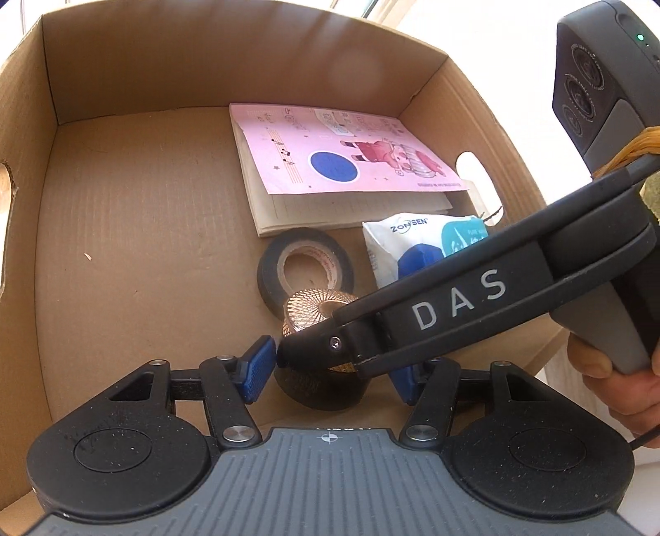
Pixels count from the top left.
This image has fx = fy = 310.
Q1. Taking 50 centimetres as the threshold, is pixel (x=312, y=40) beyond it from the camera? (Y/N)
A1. N

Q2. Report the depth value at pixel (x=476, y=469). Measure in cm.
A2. Its depth is about 4.7 centimetres.

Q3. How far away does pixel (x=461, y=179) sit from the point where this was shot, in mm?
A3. About 309 millimetres.

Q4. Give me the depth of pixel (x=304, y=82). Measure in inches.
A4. 10.7 inches.

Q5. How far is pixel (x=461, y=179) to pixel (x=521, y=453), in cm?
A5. The distance is about 31.6 centimetres.

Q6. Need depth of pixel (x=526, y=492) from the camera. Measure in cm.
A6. About 3.8 centimetres from the camera.

